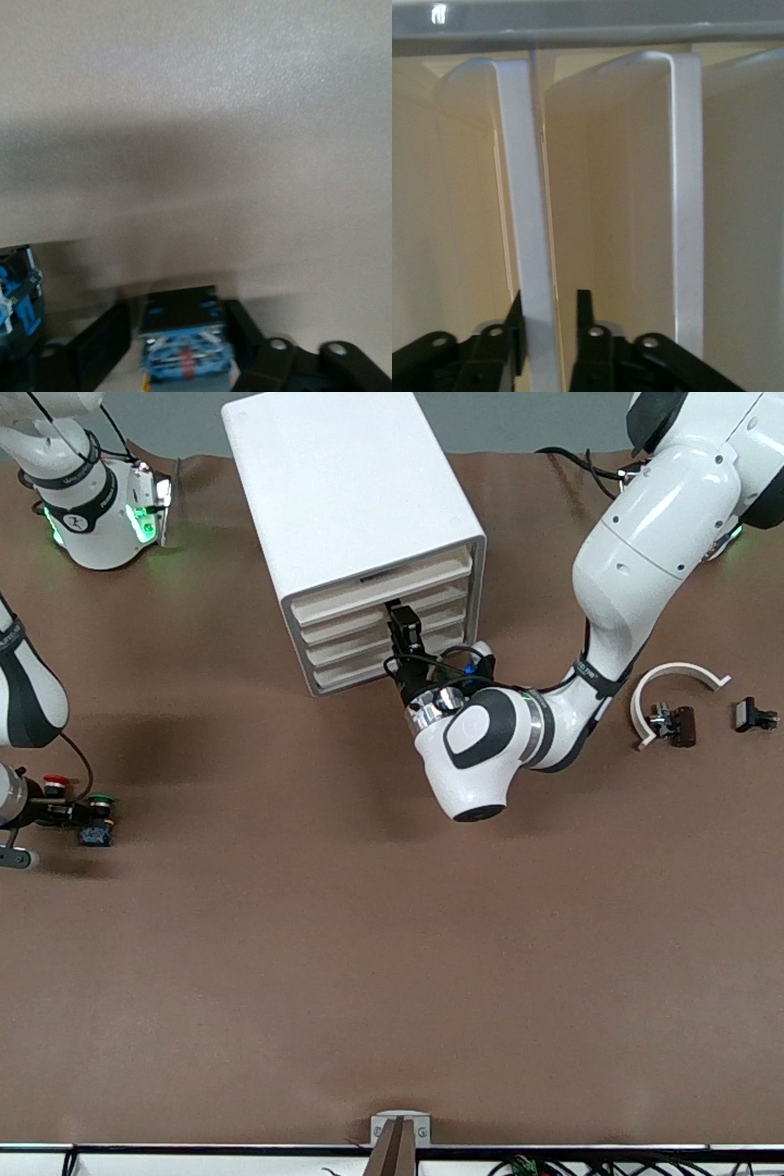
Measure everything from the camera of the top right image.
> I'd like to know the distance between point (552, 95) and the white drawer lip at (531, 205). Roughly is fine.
Estimated: 0.10 meters.
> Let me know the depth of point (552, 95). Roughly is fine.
Roughly 0.19 meters from the viewpoint.
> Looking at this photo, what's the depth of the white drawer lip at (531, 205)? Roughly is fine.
The depth is 0.12 meters.
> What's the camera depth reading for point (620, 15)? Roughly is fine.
I'd estimate 0.11 meters.
